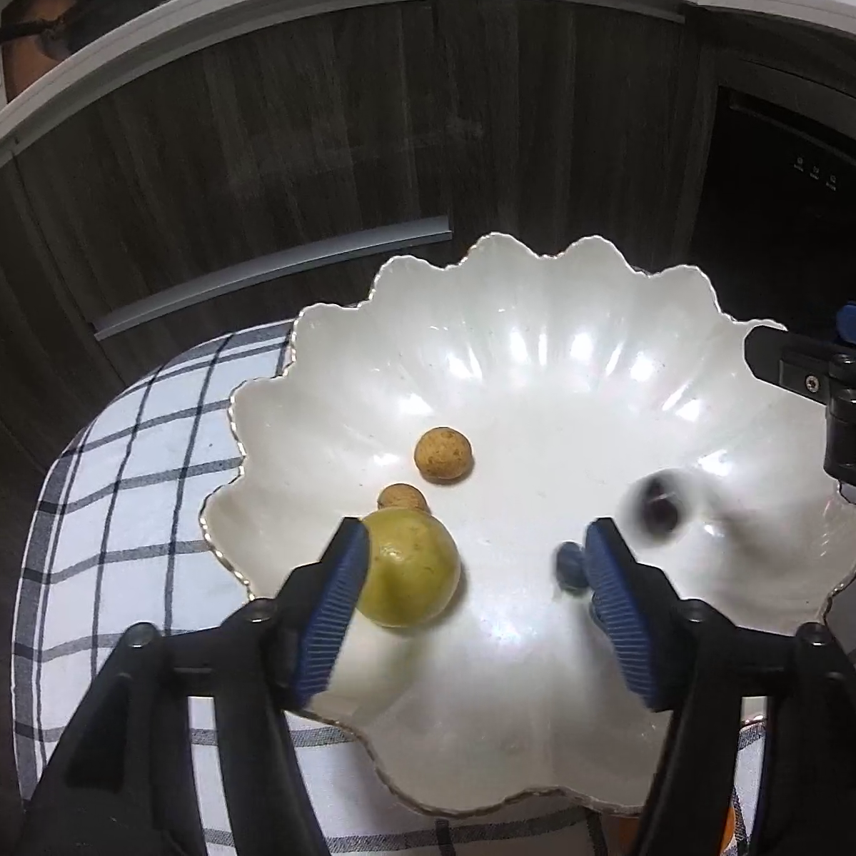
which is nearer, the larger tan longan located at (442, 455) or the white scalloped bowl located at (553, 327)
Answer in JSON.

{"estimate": "larger tan longan"}

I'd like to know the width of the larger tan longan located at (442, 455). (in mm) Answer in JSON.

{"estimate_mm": 29}

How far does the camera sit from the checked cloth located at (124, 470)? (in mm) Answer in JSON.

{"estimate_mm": 230}

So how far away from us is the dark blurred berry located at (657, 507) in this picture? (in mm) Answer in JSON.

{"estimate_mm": 204}

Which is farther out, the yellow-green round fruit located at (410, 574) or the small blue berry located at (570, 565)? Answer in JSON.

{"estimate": "small blue berry"}

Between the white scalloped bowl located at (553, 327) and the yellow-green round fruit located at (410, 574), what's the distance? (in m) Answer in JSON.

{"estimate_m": 0.176}

